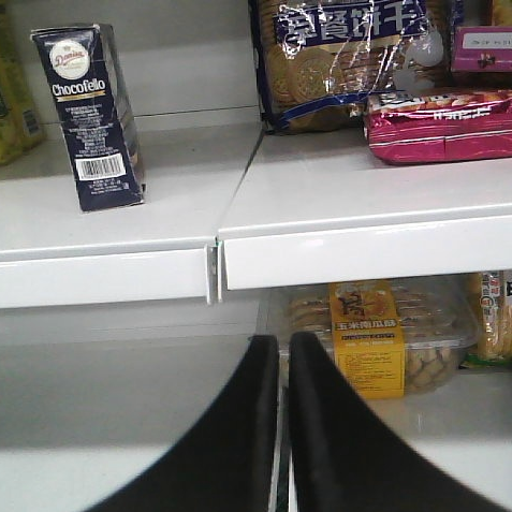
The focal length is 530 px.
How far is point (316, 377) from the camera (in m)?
0.09
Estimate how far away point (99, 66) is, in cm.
33.8
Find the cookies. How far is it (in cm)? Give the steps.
Location: (98, 113)
Edges: (70, 27), (113, 207)
Size in the image = √((113 - 70)² + (207 - 27)²) = 185 px
Actual size ≈ 12.0 cm
Distance = focal length × actual size / size in the image = 530 × 12.0 / 185 = 34.4 cm
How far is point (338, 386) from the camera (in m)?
0.09
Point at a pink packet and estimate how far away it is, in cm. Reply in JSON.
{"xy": [463, 125], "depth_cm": 35.0}
